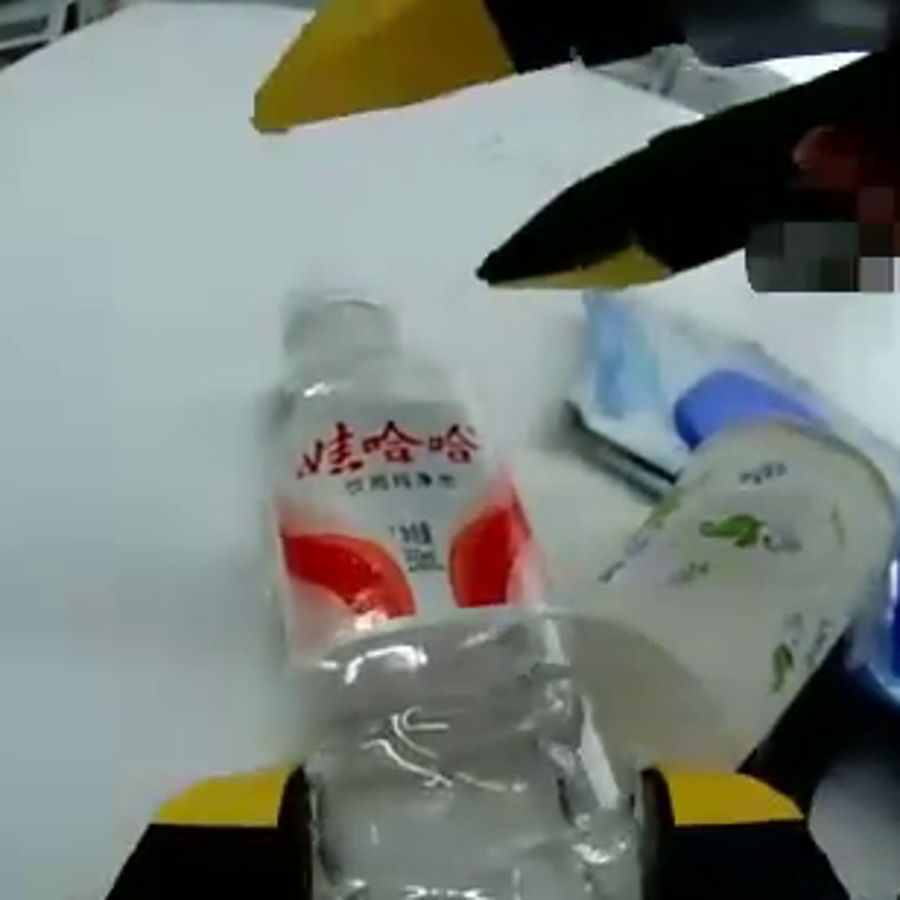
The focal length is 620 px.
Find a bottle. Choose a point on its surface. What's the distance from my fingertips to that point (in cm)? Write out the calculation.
Where the fingertips would meet: pixel (446, 749), depth ≈ 12.4 cm
Bottle: pixel (468, 810), depth ≈ 9.5 cm
Forward = object depth − fingertip depth = 9.5 − 12.4 = -2.9 cm
Right of the fingertips ≈ 0.4 cm
Down from the fingertips ≈ -0.1 cm
Total distance = √(forward² + right² + down²) = √((-2.9)² + 0.4² + (-0.1)²) = 2.9 cm
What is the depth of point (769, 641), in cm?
11.2
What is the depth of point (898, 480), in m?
0.254
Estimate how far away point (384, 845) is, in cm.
9.3
